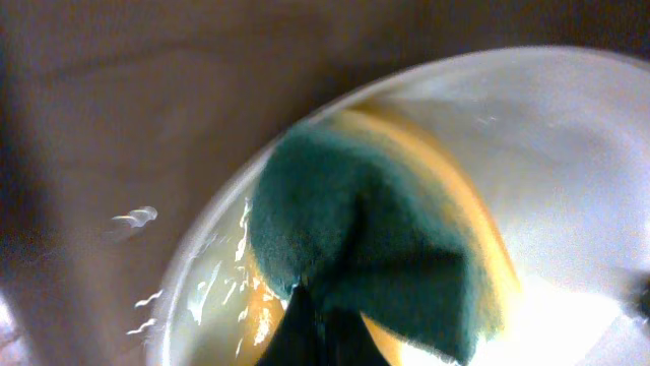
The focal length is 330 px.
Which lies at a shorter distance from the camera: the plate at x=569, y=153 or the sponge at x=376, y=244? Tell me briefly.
Going with the sponge.
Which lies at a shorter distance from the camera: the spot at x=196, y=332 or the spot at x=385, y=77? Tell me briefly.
Going with the spot at x=385, y=77.
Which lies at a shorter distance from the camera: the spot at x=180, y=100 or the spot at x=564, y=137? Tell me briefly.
Going with the spot at x=180, y=100.
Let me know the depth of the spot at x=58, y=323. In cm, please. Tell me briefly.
Roughly 10.4 cm from the viewpoint.
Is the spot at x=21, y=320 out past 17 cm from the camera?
no
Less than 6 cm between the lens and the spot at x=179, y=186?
no
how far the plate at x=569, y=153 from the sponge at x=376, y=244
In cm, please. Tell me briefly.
~7.7 cm
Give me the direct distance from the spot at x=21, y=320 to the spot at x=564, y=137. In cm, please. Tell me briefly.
Just about 18.4 cm.
